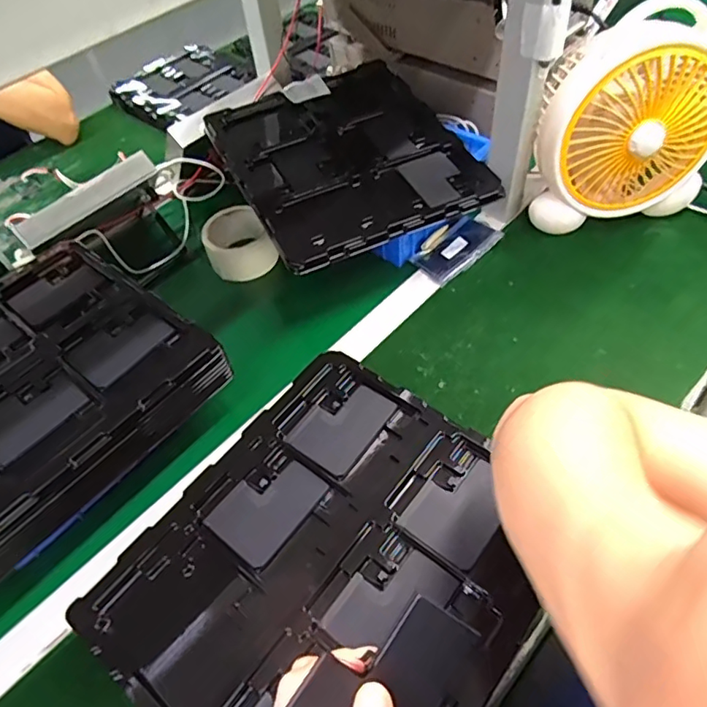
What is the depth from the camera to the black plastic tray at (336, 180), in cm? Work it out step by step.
Edge pixels: (206, 118), (502, 195)
Real size across the line of sight ≈ 39.3 cm
Size in pixels = sqrt((502 - 206)^2 + (195 - 118)^2) = 306 px
Focal length ≈ 550 px
Depth = focal length * real size / size in pixels = 550 * 39.3 / 306 = 70.6 cm
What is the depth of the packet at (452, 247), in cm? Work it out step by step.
Edge pixels: (426, 274), (487, 224)
Real size across the line of sight ≈ 10.4 cm
Size in pixels = sqrt((487 - 426)^2 + (274 - 224)^2) = 79 px
Depth = focal length * real size / size in pixels = 550 * 10.4 / 79 = 72.4 cm
